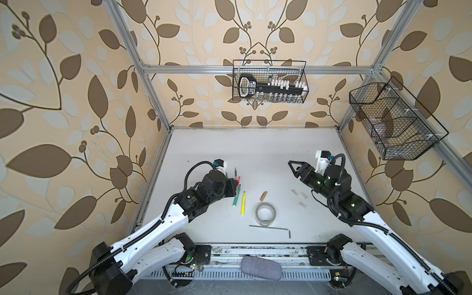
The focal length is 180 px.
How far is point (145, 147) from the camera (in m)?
1.006
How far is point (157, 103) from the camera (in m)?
1.096
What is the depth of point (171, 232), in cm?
50.0
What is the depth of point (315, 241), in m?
0.790
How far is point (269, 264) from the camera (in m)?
0.703
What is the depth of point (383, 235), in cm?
46.6
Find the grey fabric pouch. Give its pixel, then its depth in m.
(258, 267), 0.694 m
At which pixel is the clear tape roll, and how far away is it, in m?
(266, 213), 0.863 m
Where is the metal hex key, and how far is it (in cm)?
(272, 228), 82.3 cm
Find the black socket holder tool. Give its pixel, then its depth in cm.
(248, 87), 85.3 cm
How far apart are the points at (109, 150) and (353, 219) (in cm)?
90.7
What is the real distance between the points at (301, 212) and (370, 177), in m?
0.444
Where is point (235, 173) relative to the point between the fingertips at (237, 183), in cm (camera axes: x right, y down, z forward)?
-1.1, -4.0, 1.5
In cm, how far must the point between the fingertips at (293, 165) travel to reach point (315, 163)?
10.1
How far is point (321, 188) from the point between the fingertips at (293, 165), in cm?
15.8
